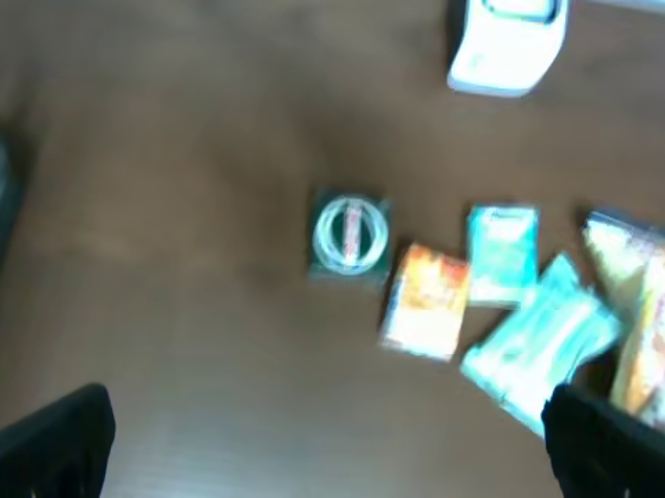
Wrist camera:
[request] Looking at this picture, how long is the teal packet near (504, 226)?
A. 16.7 cm
B. 8.2 cm
[reply] B
[request] How wide should I open the fingers to get around the teal packet near (504, 226)?
A. 5.2 cm
B. 3.3 cm
[reply] A
[request] the depth at the teal packet near (504, 226)?
A. 36.0 cm
B. 17.5 cm
[reply] A
